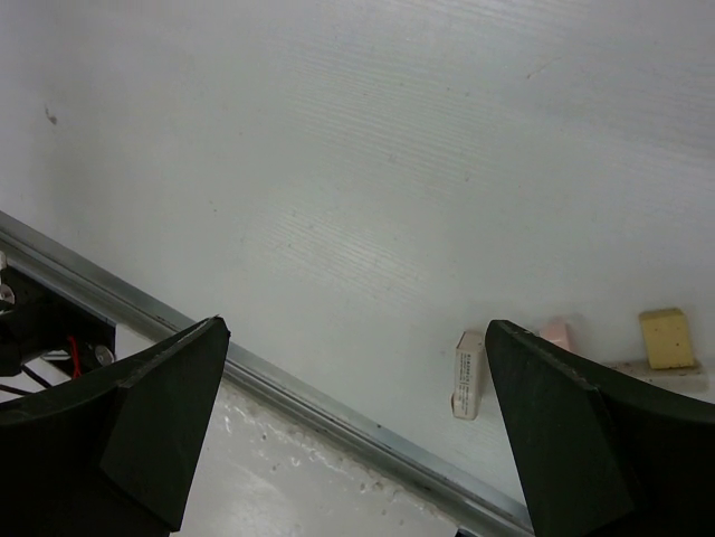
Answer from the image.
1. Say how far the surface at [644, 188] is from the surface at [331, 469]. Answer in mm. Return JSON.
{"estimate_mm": 342}
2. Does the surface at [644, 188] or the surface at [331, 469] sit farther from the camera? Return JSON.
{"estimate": "surface at [331, 469]"}
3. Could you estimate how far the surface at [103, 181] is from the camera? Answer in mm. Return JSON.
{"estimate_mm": 432}
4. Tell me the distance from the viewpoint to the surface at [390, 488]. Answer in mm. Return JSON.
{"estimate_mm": 390}
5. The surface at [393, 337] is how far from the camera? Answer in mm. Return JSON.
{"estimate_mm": 344}
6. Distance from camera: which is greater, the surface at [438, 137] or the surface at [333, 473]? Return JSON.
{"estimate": "surface at [333, 473]"}
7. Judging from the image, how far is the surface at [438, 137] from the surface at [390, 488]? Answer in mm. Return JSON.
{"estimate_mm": 301}
